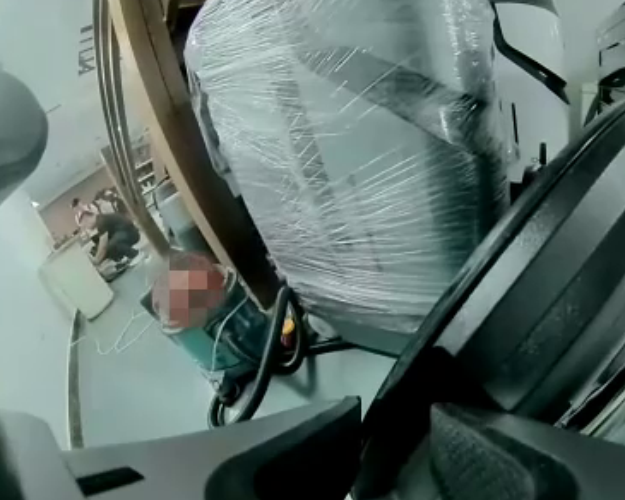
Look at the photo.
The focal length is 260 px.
Looking at this photo, what's the depth of point (252, 69)?
A. 235 mm
B. 477 mm
B
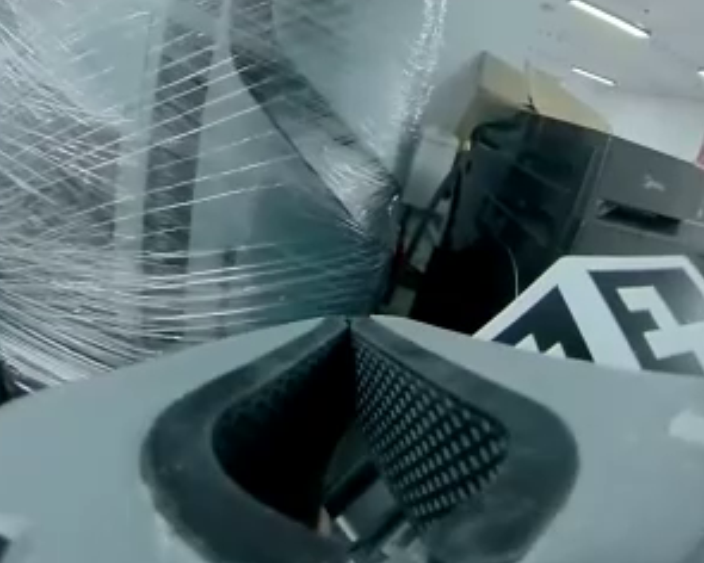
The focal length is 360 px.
Looking at this photo, what's the depth of point (213, 299)?
A. 456 mm
B. 239 mm
A
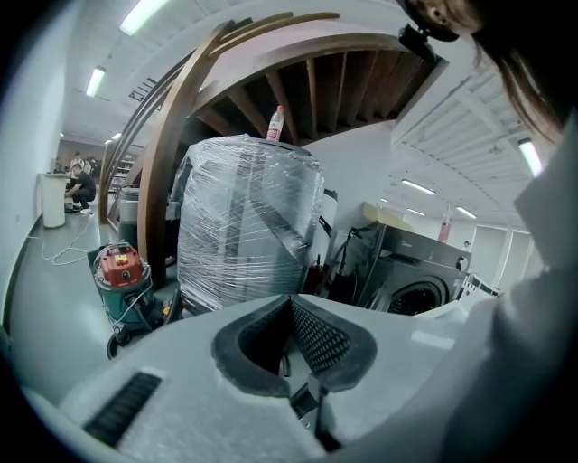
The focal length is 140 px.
Looking at this photo, what's the depth of the wrapped appliance at (243, 217)?
A. 325 mm
B. 501 mm
B
